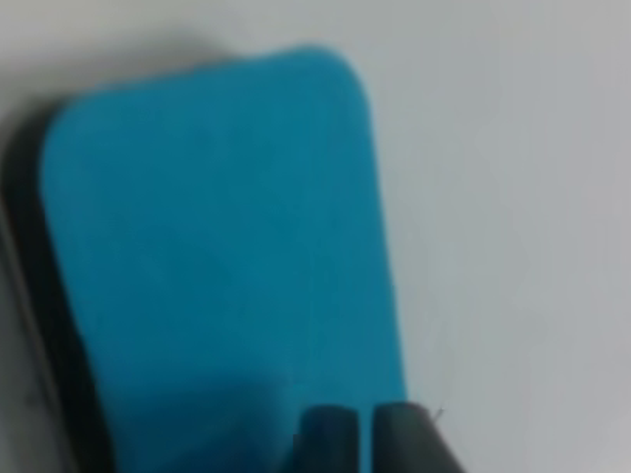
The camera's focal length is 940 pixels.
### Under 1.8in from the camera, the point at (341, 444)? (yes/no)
no

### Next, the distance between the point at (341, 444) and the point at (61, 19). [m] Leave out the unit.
0.084

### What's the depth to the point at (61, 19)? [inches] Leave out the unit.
5.9

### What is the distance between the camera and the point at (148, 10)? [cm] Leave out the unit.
16.1

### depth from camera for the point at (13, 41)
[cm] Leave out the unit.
14.5

